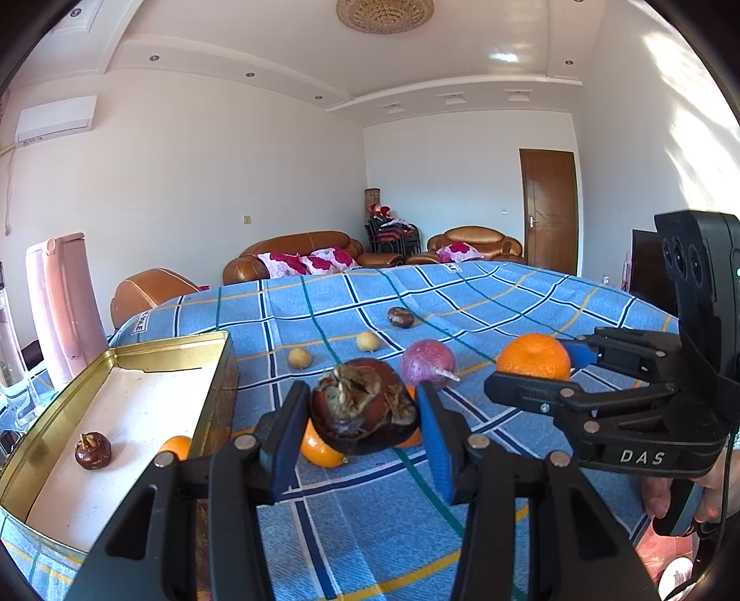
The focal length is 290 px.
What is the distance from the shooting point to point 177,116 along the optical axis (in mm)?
1751

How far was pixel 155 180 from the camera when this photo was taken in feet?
5.870

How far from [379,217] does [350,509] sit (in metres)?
4.341

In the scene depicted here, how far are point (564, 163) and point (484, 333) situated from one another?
4.488 metres

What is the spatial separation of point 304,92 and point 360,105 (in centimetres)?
91.8

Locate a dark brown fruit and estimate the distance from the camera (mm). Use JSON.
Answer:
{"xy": [363, 407], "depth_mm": 102}

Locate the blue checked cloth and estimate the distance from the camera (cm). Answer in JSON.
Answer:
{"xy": [486, 296], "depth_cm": 49.5}

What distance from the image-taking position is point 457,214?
3.973 m

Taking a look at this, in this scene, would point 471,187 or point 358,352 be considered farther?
point 471,187

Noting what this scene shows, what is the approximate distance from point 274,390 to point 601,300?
50.6 cm

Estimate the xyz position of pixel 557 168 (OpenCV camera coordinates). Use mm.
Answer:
(2929, -2207, 3050)

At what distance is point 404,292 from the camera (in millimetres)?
506

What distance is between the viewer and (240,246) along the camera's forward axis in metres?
2.731

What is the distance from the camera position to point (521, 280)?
50.5 centimetres

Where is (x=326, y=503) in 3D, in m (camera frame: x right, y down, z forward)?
(-0.022, 0.115, 0.146)

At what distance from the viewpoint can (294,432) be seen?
0.090 meters

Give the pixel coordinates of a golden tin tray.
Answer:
(220, 356)

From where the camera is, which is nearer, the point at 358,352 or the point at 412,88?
the point at 358,352

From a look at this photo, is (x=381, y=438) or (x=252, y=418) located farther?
(x=252, y=418)

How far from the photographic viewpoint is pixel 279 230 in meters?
3.135
